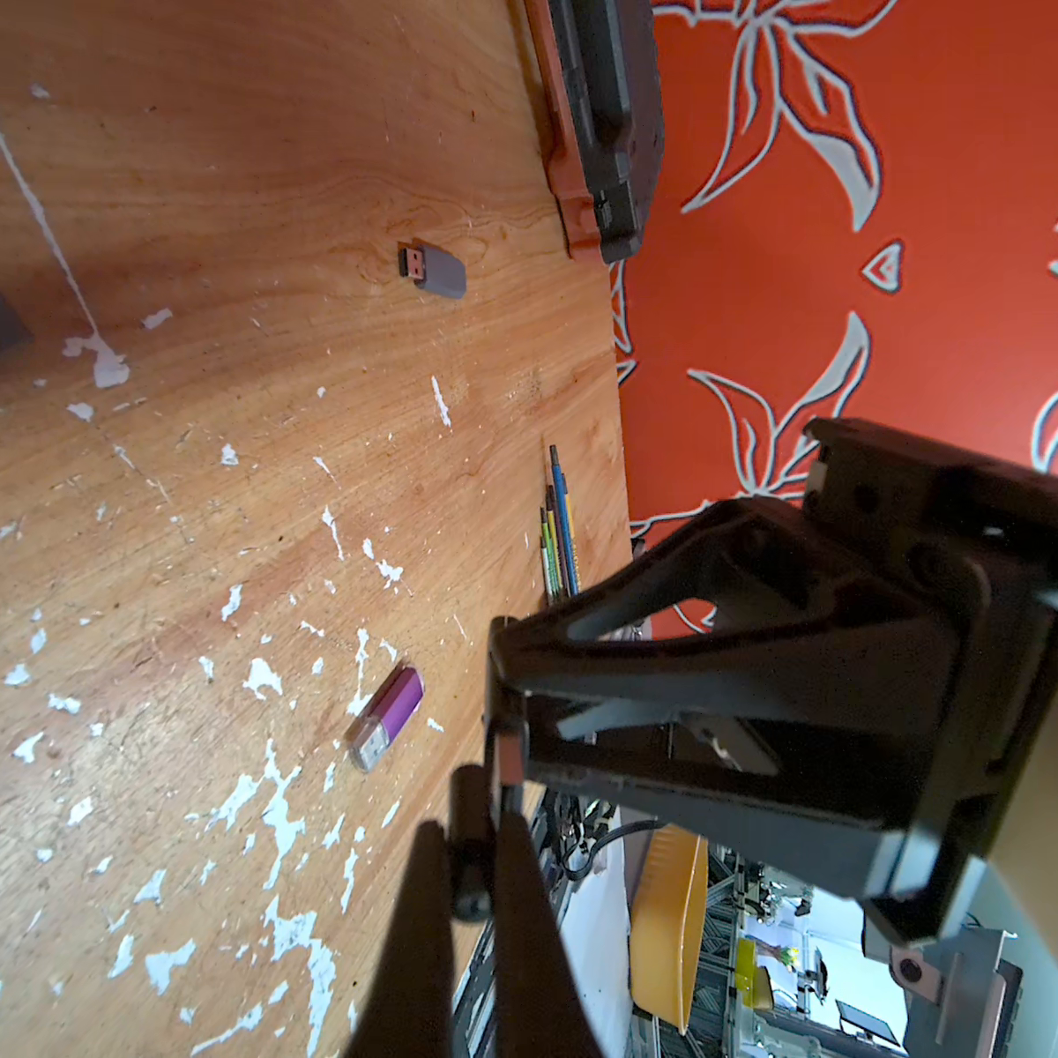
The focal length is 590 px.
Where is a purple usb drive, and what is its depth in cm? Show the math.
Location: (393, 703)
Edges: (354, 763), (416, 670)
Size in pixels = √((416 - 354)² + (763 - 670)²) = 112 px
Real size ≈ 4.8 cm
Distance from the camera = focal length × real size / size in pixels = 590 × 4.8 / 112 = 25.3 cm
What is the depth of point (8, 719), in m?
0.138
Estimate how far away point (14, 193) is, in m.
0.138
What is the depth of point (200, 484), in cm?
18.3
